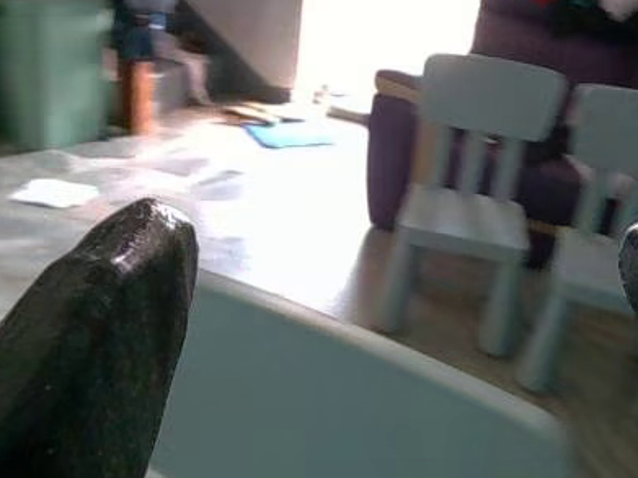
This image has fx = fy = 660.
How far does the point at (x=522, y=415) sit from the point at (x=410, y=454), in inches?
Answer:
3.1 in
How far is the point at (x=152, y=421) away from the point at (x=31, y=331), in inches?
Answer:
0.9 in
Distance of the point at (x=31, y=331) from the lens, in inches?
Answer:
2.7 in
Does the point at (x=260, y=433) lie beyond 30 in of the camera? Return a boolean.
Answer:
false
